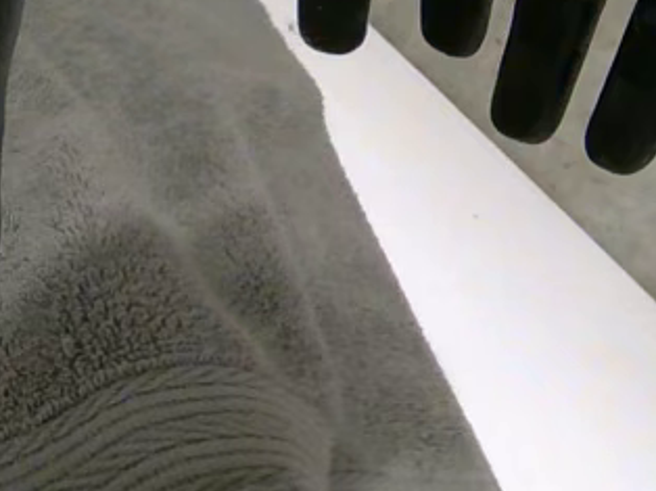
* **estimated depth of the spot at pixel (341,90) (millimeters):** 509
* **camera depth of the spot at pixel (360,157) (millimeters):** 451
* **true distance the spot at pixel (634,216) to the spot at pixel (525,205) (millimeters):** 87
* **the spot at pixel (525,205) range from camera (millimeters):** 564
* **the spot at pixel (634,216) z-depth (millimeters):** 590
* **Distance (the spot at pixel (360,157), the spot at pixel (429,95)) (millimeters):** 180
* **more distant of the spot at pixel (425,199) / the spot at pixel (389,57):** spot at pixel (389,57)
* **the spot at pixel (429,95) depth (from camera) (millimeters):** 611
